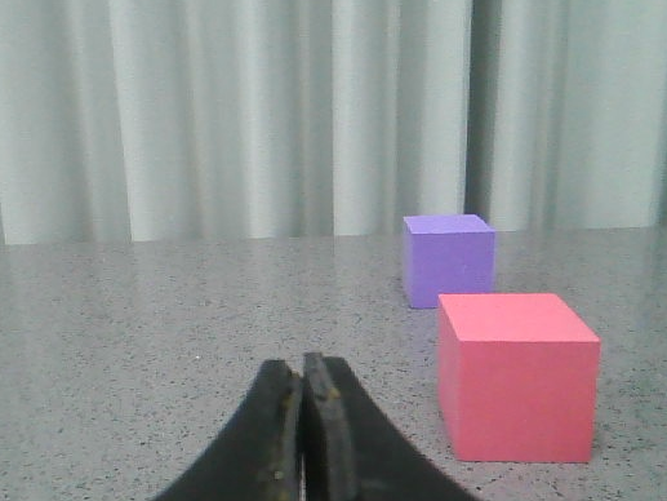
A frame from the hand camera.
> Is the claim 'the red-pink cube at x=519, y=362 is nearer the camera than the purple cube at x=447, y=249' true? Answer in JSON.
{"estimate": "yes"}
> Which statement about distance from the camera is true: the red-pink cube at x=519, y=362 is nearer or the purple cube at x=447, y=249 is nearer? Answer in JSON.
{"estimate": "the red-pink cube is nearer"}
